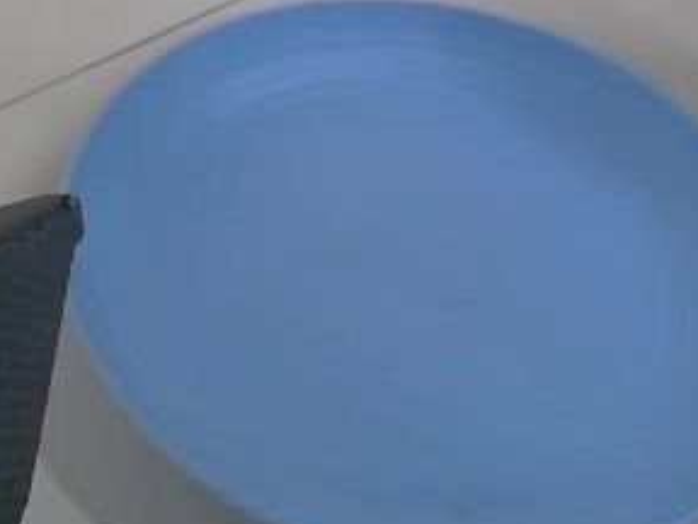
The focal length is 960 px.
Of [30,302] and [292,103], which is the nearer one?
[30,302]

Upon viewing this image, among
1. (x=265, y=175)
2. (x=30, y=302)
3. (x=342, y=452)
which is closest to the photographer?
(x=30, y=302)

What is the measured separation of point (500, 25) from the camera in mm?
310

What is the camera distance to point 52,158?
27.3 centimetres

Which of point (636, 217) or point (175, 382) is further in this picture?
point (636, 217)

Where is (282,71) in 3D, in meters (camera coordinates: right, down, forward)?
(-0.021, -0.060, 0.296)

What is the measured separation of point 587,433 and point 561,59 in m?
0.128

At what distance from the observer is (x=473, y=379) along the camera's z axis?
0.240 metres

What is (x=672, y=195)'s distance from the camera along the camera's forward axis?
279mm

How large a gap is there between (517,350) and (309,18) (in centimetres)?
12.7

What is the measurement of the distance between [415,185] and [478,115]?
0.130 feet

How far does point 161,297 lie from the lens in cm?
24.1

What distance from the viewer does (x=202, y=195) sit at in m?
0.265

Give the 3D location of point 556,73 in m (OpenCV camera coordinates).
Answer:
(0.067, -0.061, 0.305)

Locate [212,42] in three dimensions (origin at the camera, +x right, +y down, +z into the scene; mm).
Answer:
(-42, -67, 288)

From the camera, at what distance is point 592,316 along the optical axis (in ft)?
0.853

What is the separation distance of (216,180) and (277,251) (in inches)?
1.18

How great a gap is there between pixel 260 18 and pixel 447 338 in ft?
0.395

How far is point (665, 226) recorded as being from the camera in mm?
277

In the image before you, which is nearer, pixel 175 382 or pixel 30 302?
pixel 30 302

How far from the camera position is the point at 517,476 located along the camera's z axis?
0.220m

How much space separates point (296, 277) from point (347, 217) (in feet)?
0.090

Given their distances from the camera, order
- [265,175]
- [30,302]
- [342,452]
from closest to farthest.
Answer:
[30,302]
[342,452]
[265,175]
